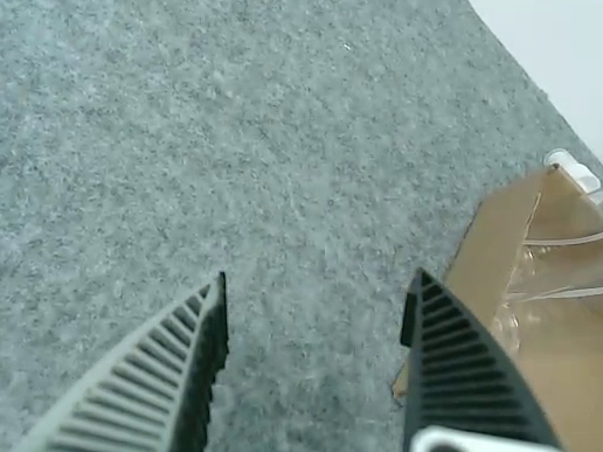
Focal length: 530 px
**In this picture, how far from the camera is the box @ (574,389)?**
323 millimetres

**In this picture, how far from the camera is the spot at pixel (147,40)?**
266 millimetres

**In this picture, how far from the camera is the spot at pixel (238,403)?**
221 millimetres

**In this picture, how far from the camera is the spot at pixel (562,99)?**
463 millimetres

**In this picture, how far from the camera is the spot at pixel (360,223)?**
290 millimetres

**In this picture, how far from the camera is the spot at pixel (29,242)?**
204 millimetres

